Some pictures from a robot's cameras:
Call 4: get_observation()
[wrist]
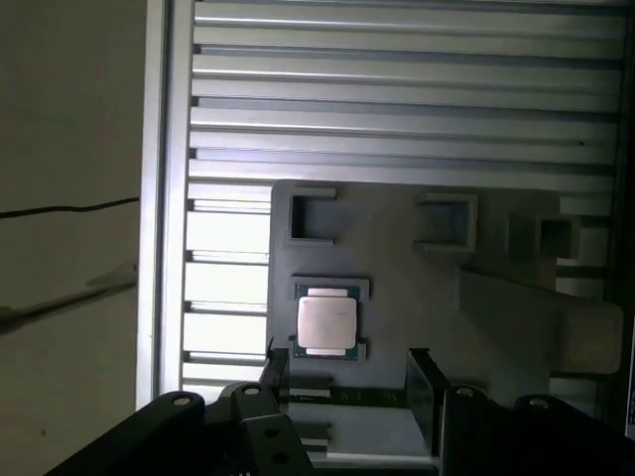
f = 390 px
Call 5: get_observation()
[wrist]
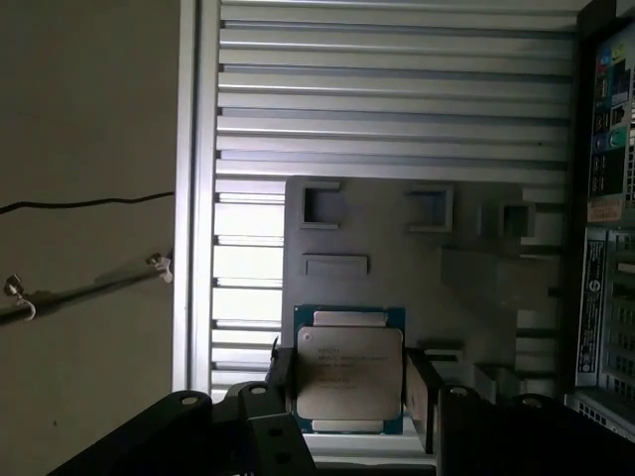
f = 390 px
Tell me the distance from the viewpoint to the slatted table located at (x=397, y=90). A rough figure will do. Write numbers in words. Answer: thirty-six centimetres
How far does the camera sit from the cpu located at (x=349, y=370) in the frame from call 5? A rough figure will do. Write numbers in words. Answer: sixteen centimetres
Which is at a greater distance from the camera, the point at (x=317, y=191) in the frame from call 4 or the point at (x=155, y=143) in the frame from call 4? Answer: the point at (x=155, y=143) in the frame from call 4
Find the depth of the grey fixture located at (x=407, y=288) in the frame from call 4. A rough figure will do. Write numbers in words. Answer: thirty centimetres
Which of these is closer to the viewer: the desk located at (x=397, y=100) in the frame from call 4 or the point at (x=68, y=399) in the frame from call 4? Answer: the desk located at (x=397, y=100) in the frame from call 4
